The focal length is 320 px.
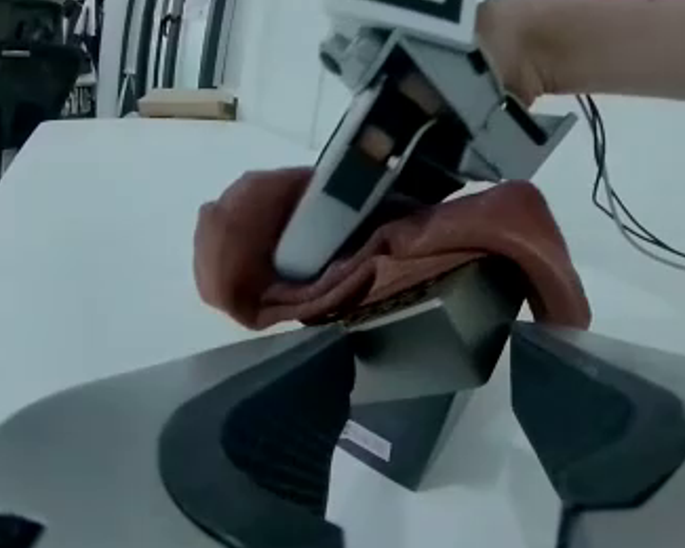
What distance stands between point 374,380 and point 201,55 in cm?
210.8

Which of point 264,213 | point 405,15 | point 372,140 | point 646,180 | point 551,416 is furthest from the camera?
point 646,180

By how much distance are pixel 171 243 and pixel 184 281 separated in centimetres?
6.7

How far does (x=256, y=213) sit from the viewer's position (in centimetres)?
15.5

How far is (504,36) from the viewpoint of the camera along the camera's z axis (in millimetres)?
116

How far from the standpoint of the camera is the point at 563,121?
5.22 inches

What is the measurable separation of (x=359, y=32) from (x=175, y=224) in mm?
300

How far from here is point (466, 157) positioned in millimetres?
145

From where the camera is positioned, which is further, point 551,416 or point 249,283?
point 249,283

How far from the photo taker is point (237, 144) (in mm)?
698

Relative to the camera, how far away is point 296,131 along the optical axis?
2.761ft

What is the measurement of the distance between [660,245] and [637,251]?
1.50 inches

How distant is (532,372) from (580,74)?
0.155 meters

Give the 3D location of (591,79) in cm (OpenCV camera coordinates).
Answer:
(13.1, -9.8, 11.3)

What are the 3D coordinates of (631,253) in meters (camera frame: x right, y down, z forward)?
(0.435, -0.001, 0.370)

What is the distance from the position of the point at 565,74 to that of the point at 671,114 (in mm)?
390

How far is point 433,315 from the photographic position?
0.285 feet

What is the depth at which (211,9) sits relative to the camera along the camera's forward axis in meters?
1.420

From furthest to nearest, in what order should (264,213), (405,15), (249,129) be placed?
(249,129), (264,213), (405,15)

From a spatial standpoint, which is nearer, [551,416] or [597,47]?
[551,416]

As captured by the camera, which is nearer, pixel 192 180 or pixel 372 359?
pixel 372 359

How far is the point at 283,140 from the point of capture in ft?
2.716

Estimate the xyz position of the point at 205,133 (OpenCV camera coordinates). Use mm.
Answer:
(-359, -327, 747)
